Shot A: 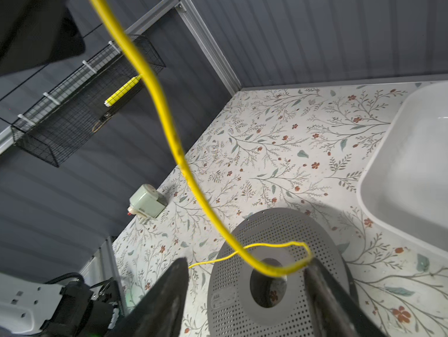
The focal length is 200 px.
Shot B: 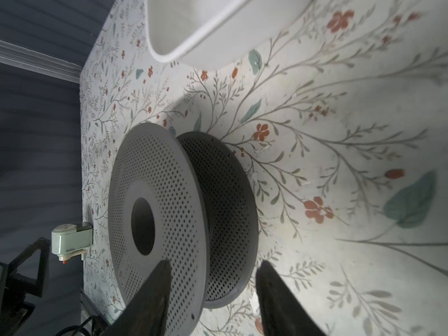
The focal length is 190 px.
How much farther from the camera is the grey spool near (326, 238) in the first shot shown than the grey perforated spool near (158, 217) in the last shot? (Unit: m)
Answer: 0.083 m
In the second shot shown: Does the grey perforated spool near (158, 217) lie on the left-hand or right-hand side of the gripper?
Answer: left
